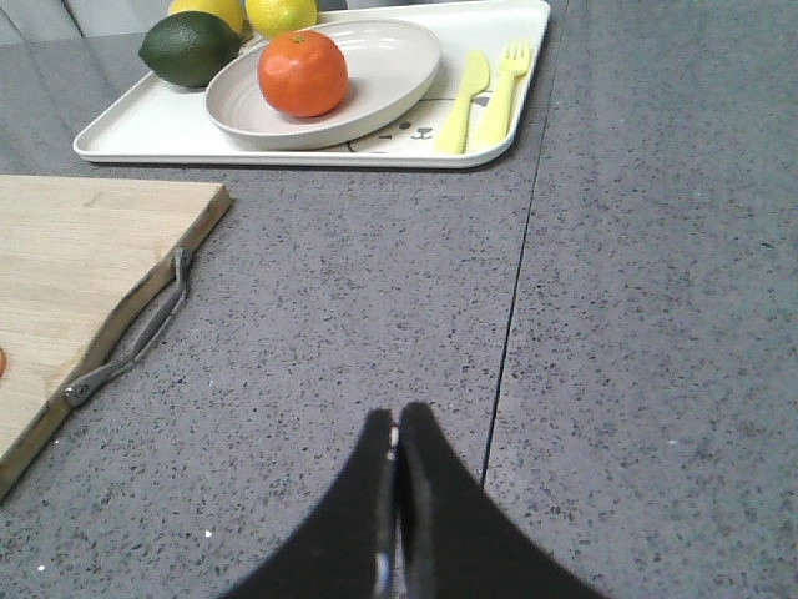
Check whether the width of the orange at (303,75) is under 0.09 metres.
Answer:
yes
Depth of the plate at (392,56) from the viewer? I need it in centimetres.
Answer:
around 56.9 centimetres
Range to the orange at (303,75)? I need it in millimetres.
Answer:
around 464 millimetres
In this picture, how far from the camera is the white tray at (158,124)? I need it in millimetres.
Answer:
around 553 millimetres
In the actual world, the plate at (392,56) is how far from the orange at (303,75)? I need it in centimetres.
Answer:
around 13.5 centimetres
